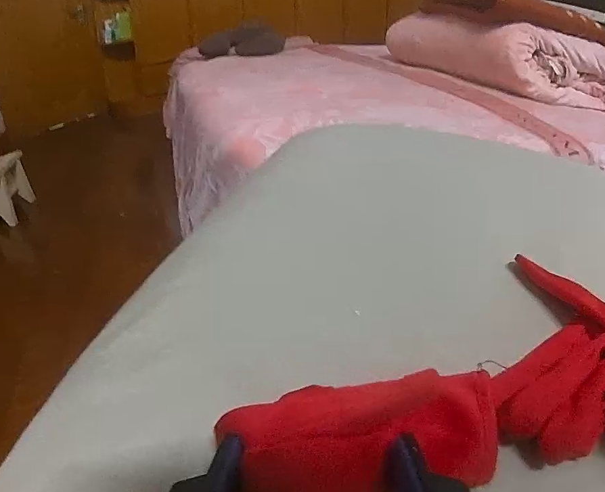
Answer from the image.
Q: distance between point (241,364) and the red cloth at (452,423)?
9.1 cm
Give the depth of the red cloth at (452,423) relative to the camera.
12.0 cm
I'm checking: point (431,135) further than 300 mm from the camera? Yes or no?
yes
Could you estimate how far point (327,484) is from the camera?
10.0 cm
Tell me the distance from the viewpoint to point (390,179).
32.4 cm
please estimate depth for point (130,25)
248.8 cm
